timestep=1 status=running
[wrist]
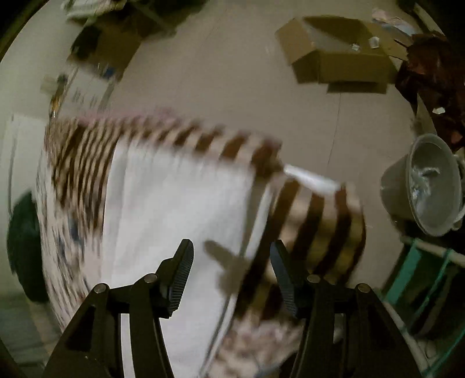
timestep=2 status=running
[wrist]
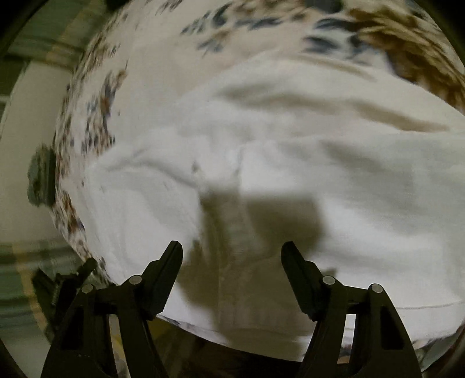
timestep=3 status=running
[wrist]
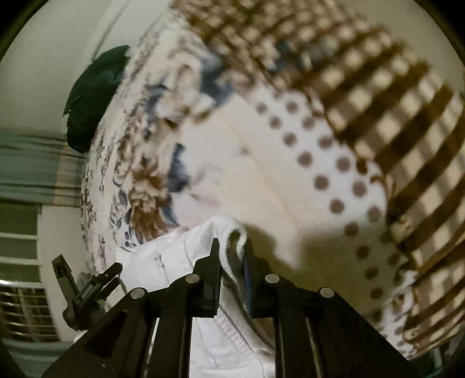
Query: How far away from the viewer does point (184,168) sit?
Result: approximately 0.212 m
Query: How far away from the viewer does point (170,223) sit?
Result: approximately 0.227 m
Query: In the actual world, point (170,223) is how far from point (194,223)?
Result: approximately 0.051 m
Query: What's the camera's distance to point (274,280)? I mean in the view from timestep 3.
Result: approximately 0.076 m
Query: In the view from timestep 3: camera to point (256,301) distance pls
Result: approximately 0.068 m
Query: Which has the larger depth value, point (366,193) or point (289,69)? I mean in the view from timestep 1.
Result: point (289,69)
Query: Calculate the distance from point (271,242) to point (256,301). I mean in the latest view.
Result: approximately 0.076 m
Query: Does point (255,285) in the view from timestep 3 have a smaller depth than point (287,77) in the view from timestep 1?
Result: yes
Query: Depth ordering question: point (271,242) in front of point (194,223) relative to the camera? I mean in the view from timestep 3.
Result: yes
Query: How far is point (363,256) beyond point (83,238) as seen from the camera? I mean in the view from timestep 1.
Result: approximately 0.209 m
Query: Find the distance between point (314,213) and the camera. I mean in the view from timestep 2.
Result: approximately 0.122 m
